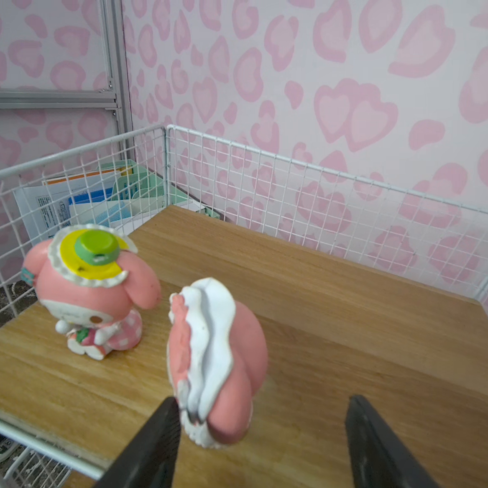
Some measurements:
fingertip distance (the pink toy near [216, 360]) (cm): 2.5
fingertip distance (the top board near [363, 303]) (cm): 13.5
